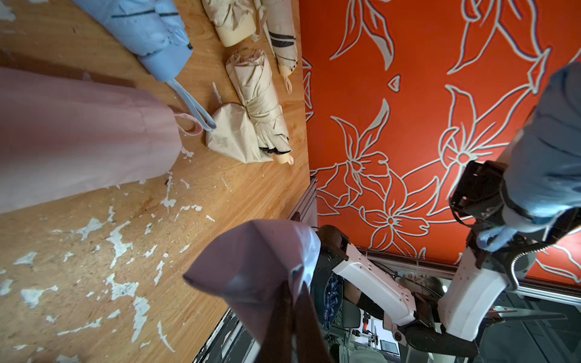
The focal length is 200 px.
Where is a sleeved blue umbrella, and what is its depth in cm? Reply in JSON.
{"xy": [146, 25], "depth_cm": 15.3}
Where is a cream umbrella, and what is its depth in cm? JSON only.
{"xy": [249, 68], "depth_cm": 26.4}
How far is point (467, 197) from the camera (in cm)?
28.7
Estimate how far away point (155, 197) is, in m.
0.203
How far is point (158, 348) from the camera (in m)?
0.214
